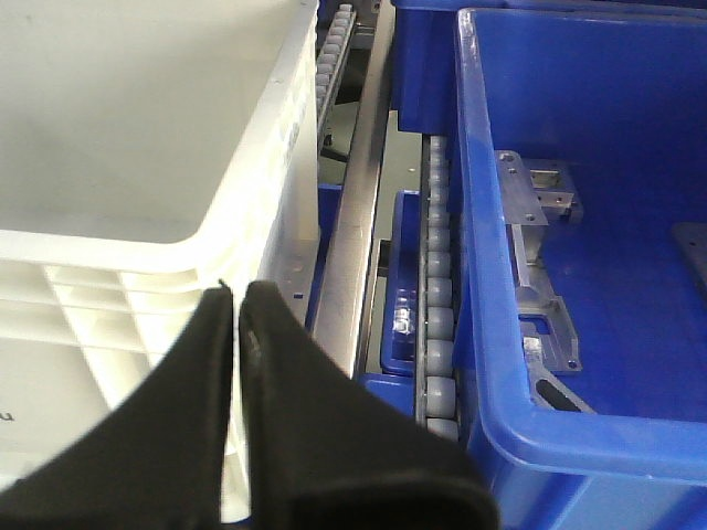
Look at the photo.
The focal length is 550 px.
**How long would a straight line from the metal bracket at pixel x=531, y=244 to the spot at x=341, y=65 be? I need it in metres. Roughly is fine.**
0.42 metres

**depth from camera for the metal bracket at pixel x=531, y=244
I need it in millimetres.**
459 millimetres

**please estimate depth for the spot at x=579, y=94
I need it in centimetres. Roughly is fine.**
53 centimetres

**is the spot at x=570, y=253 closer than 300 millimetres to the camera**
no

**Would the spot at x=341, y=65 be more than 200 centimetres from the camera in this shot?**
no

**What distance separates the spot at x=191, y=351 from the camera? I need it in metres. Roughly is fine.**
0.09 metres

